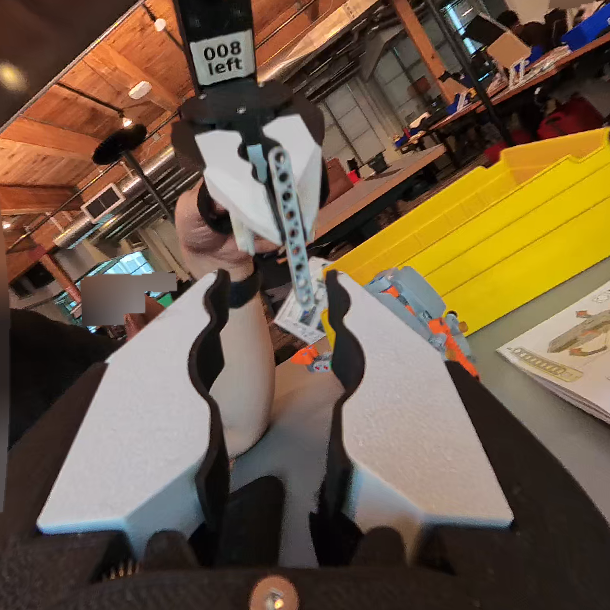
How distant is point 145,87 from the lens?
469.7cm

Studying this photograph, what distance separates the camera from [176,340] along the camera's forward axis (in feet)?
0.32

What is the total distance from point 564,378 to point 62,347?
406 mm

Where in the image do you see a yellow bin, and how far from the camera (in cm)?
(530, 210), 37.3 cm

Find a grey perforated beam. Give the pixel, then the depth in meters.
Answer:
(292, 223), 0.180 meters

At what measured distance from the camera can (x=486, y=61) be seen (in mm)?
3981

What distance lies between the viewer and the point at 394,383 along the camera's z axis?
0.291ft

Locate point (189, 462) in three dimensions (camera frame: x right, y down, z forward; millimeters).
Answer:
(-20, 27, 70)

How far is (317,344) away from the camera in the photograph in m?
0.59

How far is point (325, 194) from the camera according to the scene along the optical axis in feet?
0.81

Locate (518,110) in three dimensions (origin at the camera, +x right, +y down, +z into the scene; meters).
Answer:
(1.687, -1.553, 3.500)

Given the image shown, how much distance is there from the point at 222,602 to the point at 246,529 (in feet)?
0.99

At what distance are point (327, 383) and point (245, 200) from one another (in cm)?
35.8

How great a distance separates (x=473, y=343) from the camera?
402 mm

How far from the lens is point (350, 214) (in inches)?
64.14

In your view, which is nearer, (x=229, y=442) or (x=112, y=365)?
(x=112, y=365)

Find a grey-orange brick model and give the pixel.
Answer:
(421, 308)

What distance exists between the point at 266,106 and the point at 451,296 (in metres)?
0.24
